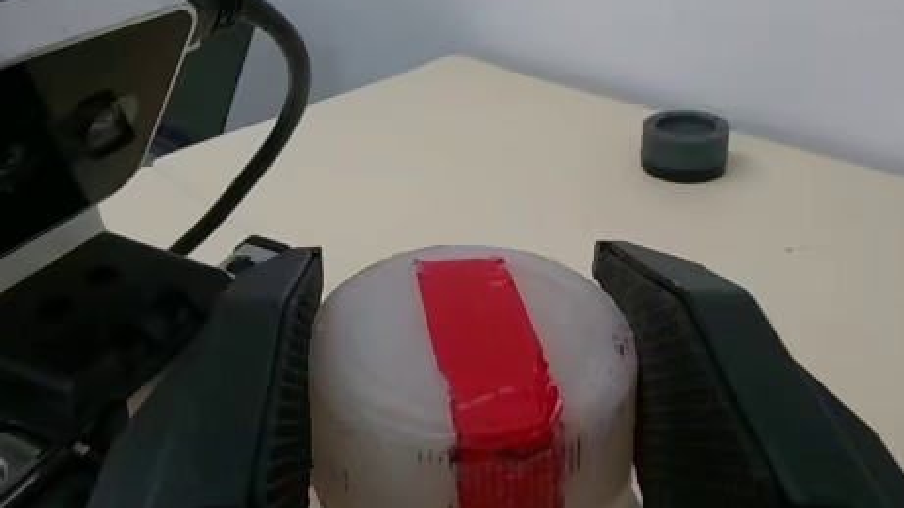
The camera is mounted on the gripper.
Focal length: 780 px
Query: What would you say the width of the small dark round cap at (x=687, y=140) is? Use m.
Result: 0.06 m.
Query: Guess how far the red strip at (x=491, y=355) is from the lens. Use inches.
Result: 3 in.
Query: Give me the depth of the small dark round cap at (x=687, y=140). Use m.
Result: 0.58 m.
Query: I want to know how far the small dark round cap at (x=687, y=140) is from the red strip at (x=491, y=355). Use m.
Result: 0.55 m.
